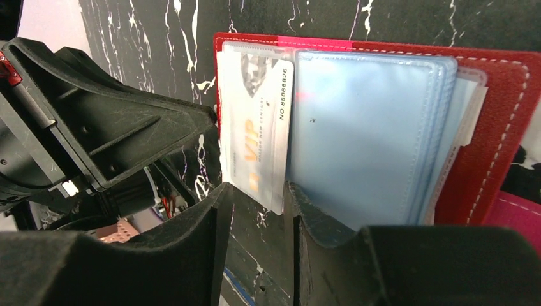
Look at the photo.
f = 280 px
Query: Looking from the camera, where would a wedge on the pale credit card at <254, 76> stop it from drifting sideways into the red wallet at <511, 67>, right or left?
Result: right
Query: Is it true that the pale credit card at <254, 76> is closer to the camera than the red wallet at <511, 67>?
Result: no
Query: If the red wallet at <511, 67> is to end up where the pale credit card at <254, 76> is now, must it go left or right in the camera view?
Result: left
